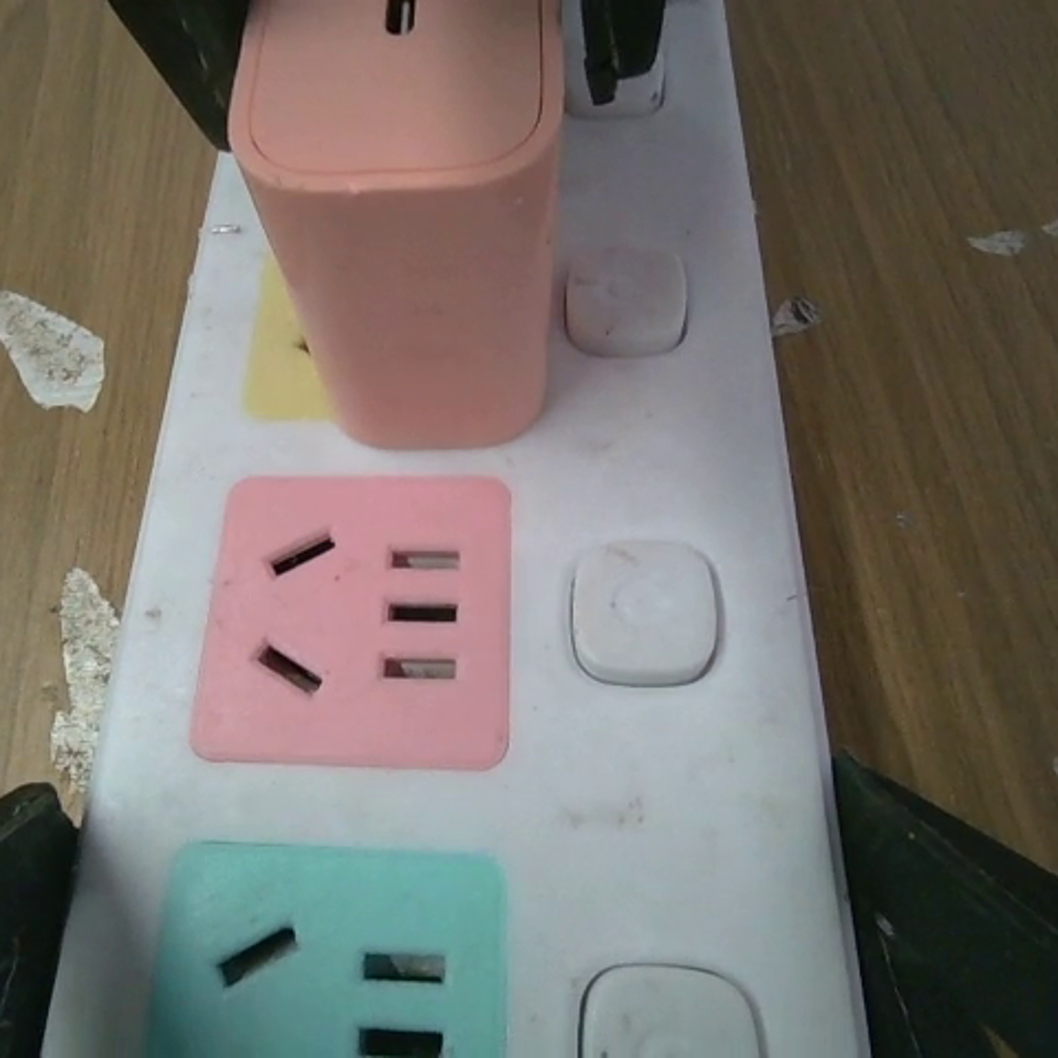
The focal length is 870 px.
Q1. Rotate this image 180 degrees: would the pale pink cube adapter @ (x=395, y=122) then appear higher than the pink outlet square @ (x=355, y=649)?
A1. no

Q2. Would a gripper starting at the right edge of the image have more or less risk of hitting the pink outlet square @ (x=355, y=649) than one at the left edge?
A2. less

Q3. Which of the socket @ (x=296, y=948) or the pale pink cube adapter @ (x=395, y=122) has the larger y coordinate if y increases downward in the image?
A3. the socket

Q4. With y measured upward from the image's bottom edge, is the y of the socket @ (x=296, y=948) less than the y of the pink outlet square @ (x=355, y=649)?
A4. yes

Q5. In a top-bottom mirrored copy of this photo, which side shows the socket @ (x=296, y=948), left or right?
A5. left

